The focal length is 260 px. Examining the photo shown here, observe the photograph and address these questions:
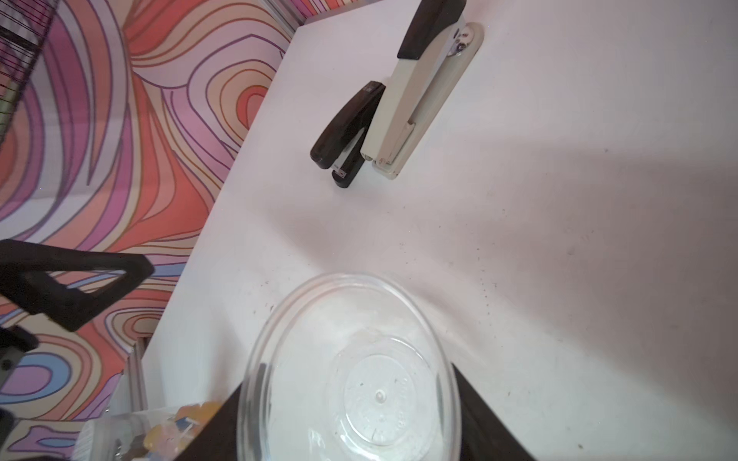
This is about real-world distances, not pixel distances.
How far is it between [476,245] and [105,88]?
1.950 feet

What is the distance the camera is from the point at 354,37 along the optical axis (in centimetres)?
38.5

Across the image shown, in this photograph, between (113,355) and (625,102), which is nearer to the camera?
(625,102)

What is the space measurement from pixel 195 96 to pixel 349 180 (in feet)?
1.358

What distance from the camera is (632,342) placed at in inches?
5.18

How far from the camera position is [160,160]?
498mm

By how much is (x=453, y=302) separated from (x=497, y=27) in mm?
235

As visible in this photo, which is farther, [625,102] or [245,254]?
[245,254]

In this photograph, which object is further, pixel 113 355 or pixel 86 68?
pixel 113 355

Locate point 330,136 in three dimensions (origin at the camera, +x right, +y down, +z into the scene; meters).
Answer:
(-0.027, -0.090, 0.266)

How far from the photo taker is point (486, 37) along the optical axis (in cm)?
24.1

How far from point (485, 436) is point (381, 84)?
0.905 ft

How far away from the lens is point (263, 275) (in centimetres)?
34.7

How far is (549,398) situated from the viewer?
0.144 metres

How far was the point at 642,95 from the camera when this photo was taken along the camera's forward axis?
0.158m

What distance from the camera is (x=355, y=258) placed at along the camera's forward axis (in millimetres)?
258

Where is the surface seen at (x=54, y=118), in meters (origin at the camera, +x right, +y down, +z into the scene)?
(-0.465, -0.160, 0.396)

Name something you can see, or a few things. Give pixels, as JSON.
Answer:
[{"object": "jar", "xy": [352, 372]}]
